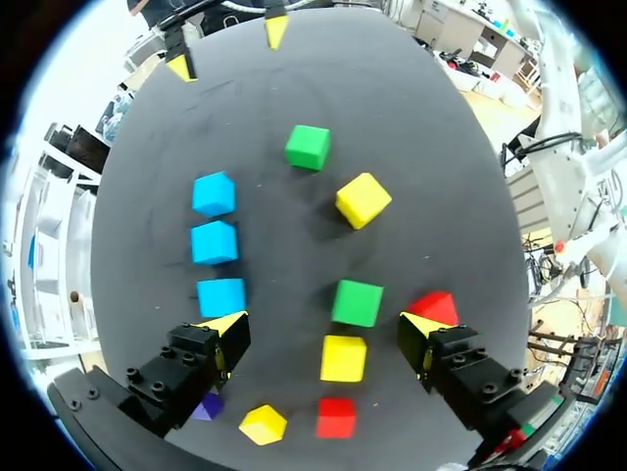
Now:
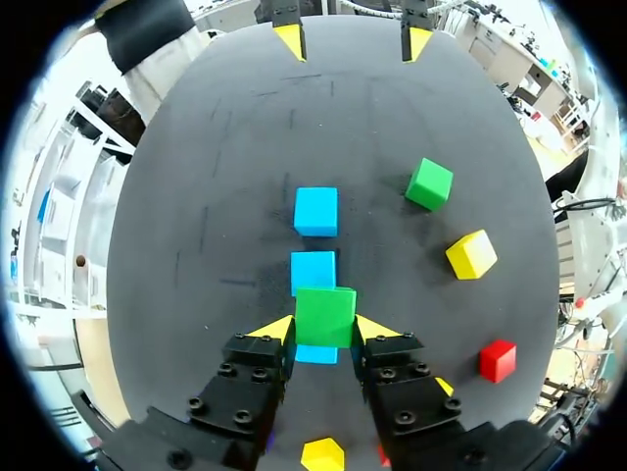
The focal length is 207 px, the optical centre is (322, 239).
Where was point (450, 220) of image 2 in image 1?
[338, 174]
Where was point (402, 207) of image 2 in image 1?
[289, 174]
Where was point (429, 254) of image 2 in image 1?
[319, 210]
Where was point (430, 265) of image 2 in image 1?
[321, 221]
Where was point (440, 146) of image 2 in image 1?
[333, 111]
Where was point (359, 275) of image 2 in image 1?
[254, 240]
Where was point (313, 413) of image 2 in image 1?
[246, 377]
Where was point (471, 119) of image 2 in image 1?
[376, 78]
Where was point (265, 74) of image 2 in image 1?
[189, 91]
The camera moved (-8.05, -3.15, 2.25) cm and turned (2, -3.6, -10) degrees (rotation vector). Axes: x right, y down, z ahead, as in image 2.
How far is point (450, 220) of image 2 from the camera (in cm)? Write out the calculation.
In image 1: (338, 174)
Lens distortion: too large to triangulate
Depth ≈ 16.7 cm
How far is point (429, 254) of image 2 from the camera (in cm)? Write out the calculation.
In image 1: (319, 210)
Lens distortion: too large to triangulate
Depth ≈ 16.2 cm
